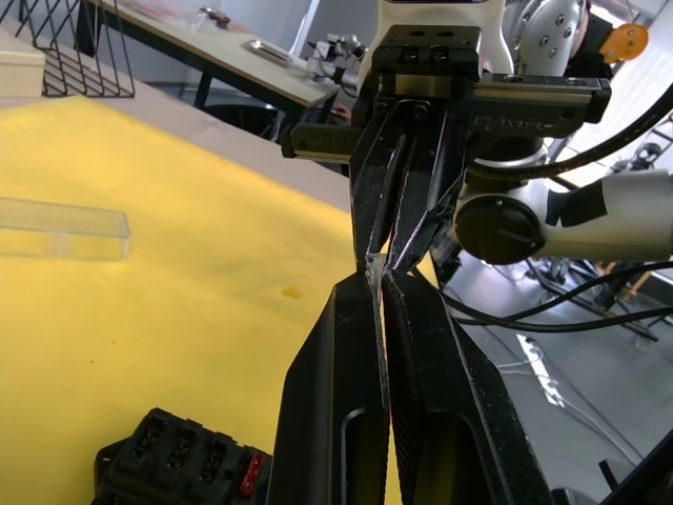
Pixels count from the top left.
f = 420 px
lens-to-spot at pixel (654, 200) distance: 0.30 m.
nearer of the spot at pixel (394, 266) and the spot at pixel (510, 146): The spot at pixel (394, 266).
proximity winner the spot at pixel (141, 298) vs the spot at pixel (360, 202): The spot at pixel (360, 202).
